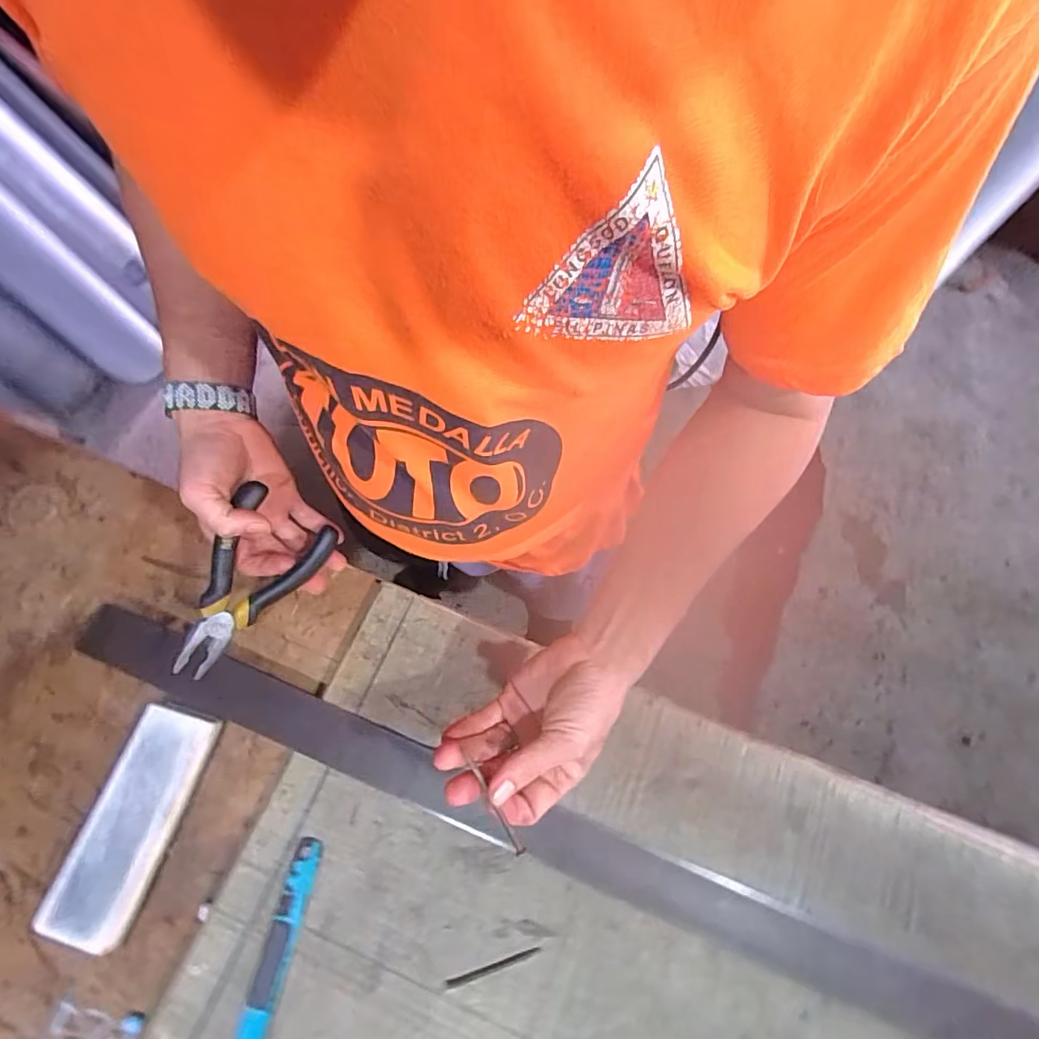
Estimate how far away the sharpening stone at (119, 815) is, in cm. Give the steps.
Opposite edges: (193, 714), (68, 947)
Physical size ~ 23.0 cm
Size in the image = sqrt((193 - 68)**2 + (947 - 714)**2) = 264 px
Focal length ~ 520 px
Depth = focal length * physical size / size in the image = 520 * 23.0 / 264 = 45.3 cm
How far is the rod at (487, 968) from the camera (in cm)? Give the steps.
Opposite edges: (443, 987), (541, 949)
Physical size ~ 8.5 cm
Size in the image = sqrt((541 - 443)**2 + (987 - 949)**2) = 105 px
Depth = focal length * physical size / size in the image = 520 * 8.5 / 105 = 42.1 cm
